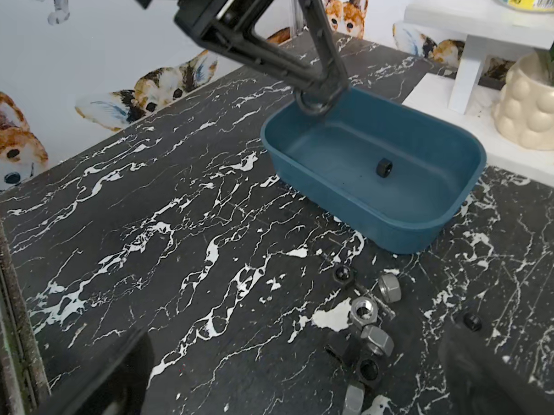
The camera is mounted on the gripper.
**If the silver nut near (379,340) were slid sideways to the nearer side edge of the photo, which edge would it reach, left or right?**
right

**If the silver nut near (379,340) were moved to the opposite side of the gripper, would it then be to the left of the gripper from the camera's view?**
yes

